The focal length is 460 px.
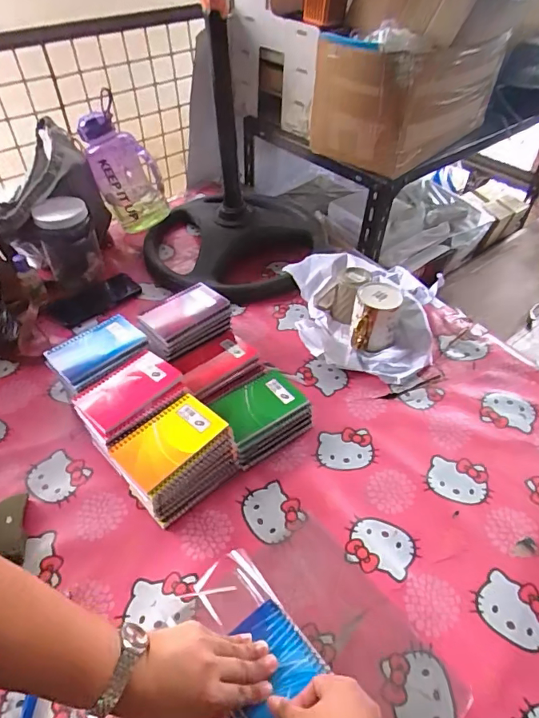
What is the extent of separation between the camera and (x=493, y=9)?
793 millimetres

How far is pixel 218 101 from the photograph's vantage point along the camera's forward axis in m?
1.038

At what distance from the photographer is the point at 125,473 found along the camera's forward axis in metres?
0.555

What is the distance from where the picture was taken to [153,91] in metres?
1.036

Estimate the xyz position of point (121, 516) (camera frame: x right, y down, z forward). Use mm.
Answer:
(-194, 206, 606)

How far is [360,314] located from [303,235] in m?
0.333

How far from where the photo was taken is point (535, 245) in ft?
4.775

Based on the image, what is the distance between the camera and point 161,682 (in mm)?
378

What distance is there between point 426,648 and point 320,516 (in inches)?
7.13

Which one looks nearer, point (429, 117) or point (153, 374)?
point (153, 374)

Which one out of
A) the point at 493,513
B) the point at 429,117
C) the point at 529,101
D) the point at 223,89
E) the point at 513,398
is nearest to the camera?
the point at 493,513

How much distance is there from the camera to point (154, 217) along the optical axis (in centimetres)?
107.6

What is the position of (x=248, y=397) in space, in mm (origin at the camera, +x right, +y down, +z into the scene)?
(-31, 57, 683)

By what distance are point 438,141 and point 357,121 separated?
0.194 meters

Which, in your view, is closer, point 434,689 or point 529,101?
point 434,689

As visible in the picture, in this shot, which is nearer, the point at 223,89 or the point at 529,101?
the point at 223,89

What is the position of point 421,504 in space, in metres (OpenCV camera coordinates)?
(0.204, 0.195, 0.617)

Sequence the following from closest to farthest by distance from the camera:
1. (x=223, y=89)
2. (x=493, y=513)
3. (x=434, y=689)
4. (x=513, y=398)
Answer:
(x=434, y=689), (x=493, y=513), (x=513, y=398), (x=223, y=89)

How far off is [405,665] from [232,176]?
1.088 m

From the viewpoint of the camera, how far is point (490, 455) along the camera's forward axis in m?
0.665

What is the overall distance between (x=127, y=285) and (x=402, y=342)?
559mm

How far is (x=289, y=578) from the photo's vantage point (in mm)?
553

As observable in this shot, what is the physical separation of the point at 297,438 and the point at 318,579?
0.195 meters
